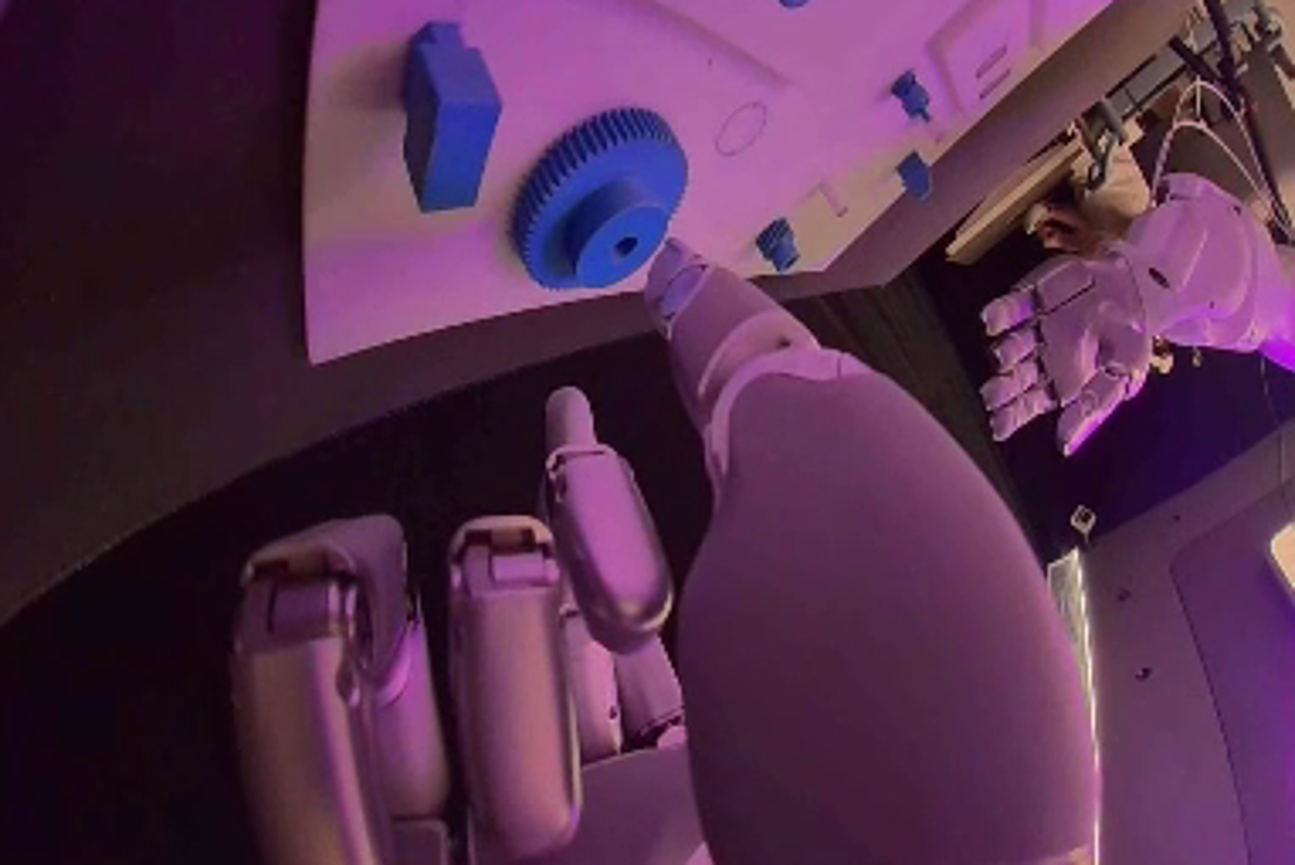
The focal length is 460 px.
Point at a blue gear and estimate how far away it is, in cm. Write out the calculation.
Pixel: (601, 198)
Endpoints: (530, 273), (669, 133)
Apparent span = √((669 − 530)² + (273 − 133)²) = 197 px
Physical span ≈ 5.5 cm
Depth = focal length × physical span / apparent span = 460 × 5.5 / 197 = 12.8 cm
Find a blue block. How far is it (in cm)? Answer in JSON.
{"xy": [449, 96], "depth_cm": 5.9}
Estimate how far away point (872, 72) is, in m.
0.164
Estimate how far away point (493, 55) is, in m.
0.079
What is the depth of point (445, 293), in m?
0.137
